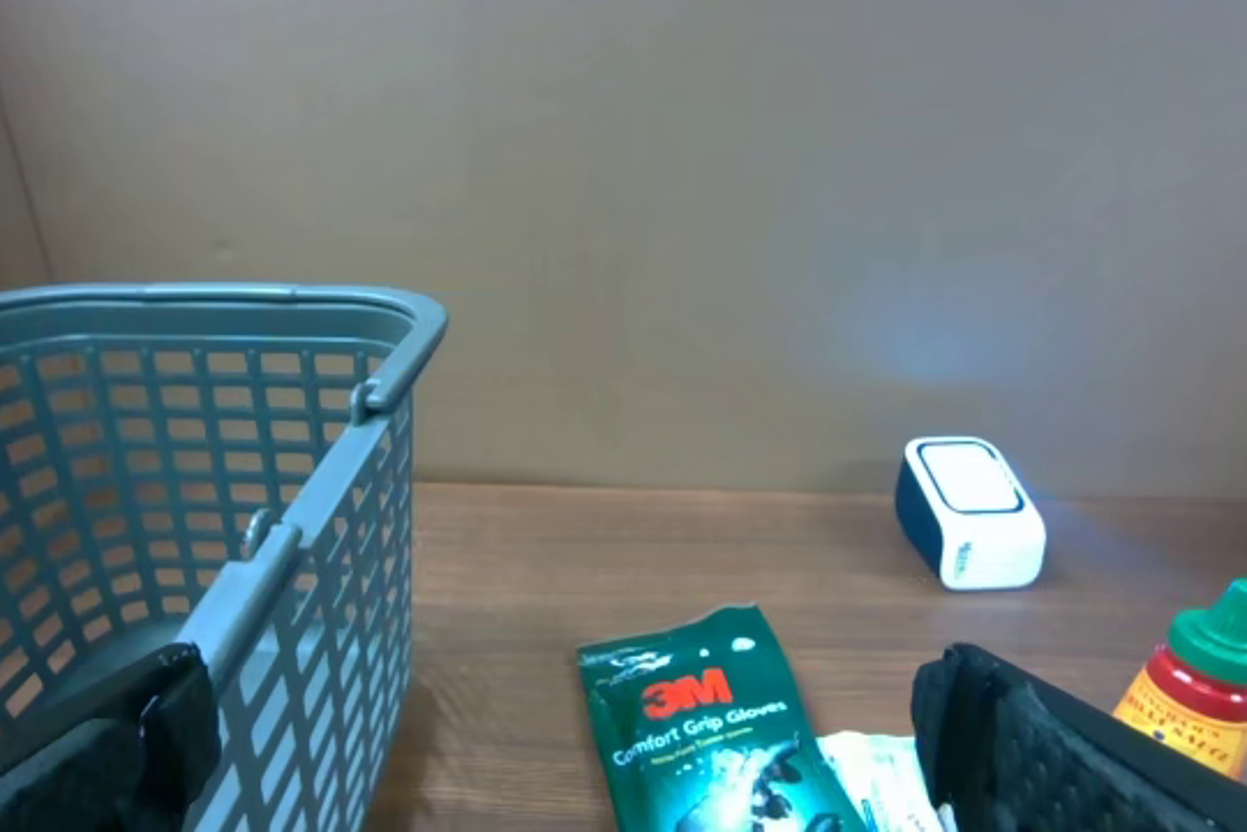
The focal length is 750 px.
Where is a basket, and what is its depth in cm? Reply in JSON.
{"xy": [95, 431], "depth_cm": 50.6}
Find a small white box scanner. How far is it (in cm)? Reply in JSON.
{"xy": [968, 511], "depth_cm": 62.5}
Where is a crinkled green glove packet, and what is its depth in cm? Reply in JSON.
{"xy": [717, 766], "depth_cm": 43.5}
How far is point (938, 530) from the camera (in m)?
0.625
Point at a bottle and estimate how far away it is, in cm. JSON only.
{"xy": [1192, 701], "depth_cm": 33.8}
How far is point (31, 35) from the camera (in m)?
0.643
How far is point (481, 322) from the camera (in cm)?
72.7
